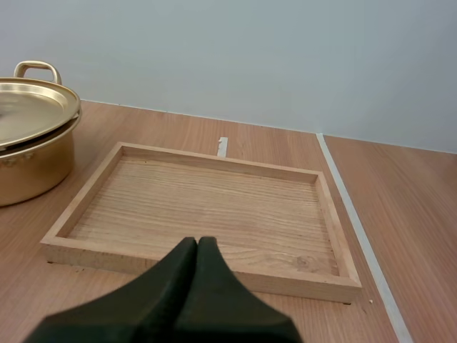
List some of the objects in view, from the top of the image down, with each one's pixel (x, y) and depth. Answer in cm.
gold metal pot: [38, 118], 26.8 cm
wooden tray: [278, 229], 28.3 cm

